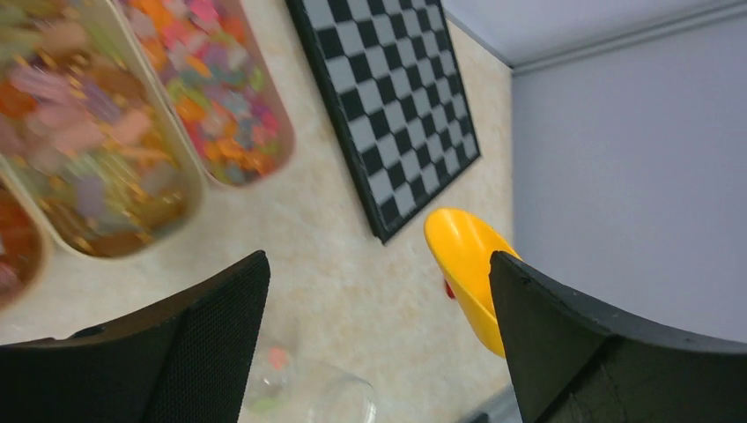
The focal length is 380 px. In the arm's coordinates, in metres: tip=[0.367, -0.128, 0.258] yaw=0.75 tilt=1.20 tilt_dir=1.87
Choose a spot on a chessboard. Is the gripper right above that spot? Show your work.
Chessboard: pixel (377, 41)
Spot straight below the gripper: (160, 259)
Error right in the picture: about 0.226 m
Error up in the picture: about 0.280 m
Picture right, in the arm's axes = (cos(yaw), sin(yaw)) = (cos(0.75), sin(0.75)) = (0.732, 0.682)
Picture up, in the arm's axes = (-sin(yaw), cos(yaw)) = (-0.682, 0.732)
Move = error right * picture right + error up * picture up = 0.226 * (0.732, 0.682) + 0.280 * (-0.682, 0.732) = (-0.026, 0.359) m
Target = tip + move = (0.367, -0.128) + (-0.026, 0.359) = (0.341, 0.231) m
Distance to move = sqrt((-0.026)^2 + 0.359^2) = 0.360 m
Lined up (within 0.02 m)? 0.360 >= 0.02, so no
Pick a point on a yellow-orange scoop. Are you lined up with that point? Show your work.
Yellow-orange scoop: pixel (462, 240)
Spot straight below the gripper: (160, 259)
Error right in the picture: about 0.096 m
Error up in the picture: about 0.013 m
Picture right, in the arm's axes = (cos(yaw), sin(yaw)) = (cos(0.75), sin(0.75)) = (0.732, 0.682)
Picture up, in the arm's axes = (-sin(yaw), cos(yaw)) = (-0.682, 0.732)
Move = error right * picture right + error up * picture up = 0.096 * (0.732, 0.682) + 0.013 * (-0.682, 0.732) = (0.061, 0.075) m
Target = tip + move = (0.367, -0.128) + (0.061, 0.075) = (0.428, -0.053) m
Distance to move = sqrt(0.061^2 + 0.075^2) = 0.097 m
Lined up (within 0.02 m)? 0.097 >= 0.02, so no
